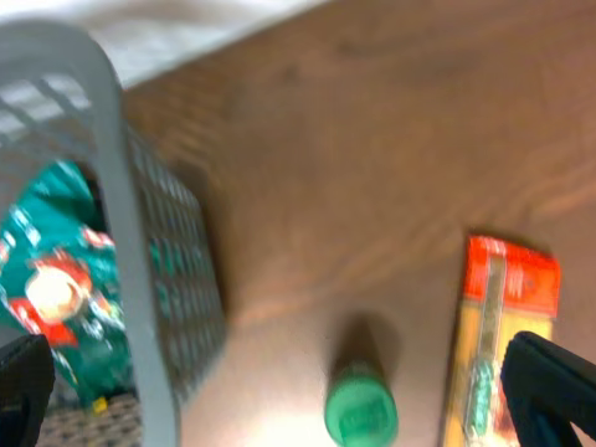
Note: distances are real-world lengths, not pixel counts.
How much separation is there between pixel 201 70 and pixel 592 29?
47.1 centimetres

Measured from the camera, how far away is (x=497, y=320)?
413mm

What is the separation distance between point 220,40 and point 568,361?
53.9cm

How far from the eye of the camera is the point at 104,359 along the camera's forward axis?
39.9 cm

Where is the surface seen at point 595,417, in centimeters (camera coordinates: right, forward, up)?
(5.1, 7.0, -3.3)

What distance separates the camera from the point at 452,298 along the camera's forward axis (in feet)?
1.473

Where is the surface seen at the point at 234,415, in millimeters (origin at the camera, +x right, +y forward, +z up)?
(-74, 460, -221)

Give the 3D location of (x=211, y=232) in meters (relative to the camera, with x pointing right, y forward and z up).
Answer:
(-0.107, 0.494, -0.011)

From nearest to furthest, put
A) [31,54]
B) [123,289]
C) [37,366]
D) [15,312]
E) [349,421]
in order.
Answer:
[37,366]
[123,289]
[31,54]
[349,421]
[15,312]

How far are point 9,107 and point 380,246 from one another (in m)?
0.377

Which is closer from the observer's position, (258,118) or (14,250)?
(14,250)

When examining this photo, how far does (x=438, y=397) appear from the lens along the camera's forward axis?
0.436m

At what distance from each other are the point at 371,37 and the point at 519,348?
0.491m

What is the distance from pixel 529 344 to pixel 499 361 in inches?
14.48

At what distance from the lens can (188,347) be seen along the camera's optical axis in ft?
1.004

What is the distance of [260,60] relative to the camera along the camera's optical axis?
51.9cm

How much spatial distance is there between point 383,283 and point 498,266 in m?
0.119

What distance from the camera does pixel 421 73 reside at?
1.606 ft

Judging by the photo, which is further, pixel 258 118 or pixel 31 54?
pixel 258 118

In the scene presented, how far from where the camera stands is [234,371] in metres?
0.467

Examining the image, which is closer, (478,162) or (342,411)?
(342,411)

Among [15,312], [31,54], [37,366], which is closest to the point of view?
[37,366]

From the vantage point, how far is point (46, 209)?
368 mm
